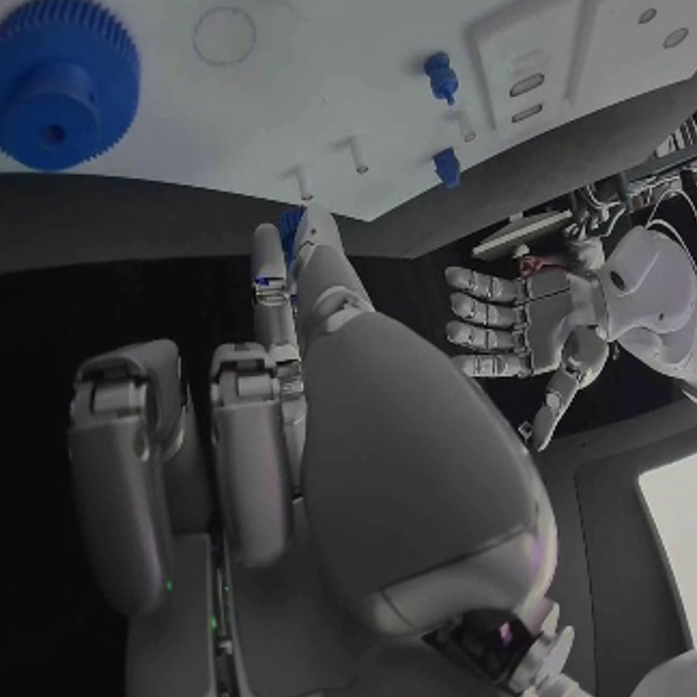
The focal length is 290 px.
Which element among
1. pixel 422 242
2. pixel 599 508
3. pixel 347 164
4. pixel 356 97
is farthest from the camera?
pixel 599 508

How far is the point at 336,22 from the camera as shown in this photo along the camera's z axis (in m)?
0.080

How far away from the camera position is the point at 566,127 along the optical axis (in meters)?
0.208

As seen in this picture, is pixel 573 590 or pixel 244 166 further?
pixel 573 590

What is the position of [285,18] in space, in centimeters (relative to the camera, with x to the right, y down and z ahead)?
(-2.4, -9.1, 7.3)

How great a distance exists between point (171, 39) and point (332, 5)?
57 mm

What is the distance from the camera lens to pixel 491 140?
0.676 feet

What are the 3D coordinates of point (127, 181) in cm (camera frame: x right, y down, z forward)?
(-12.5, -7.1, 12.5)

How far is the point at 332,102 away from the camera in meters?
0.125

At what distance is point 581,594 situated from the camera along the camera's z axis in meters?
1.308

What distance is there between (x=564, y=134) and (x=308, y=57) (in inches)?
11.55

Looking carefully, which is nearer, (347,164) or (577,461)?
(347,164)

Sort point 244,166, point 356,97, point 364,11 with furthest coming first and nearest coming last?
point 244,166 > point 356,97 > point 364,11

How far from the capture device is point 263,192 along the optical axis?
0.619ft

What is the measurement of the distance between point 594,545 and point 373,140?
261.3 centimetres

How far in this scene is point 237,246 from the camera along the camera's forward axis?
0.275 m

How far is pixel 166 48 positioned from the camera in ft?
0.218

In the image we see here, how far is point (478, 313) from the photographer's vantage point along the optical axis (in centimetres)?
26.9

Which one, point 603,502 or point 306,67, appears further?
point 603,502

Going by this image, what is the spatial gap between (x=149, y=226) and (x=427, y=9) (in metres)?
0.205

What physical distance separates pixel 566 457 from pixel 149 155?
11.204 ft

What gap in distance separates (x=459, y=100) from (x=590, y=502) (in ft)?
9.337

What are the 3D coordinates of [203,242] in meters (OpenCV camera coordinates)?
(-0.133, -0.074, 0.238)
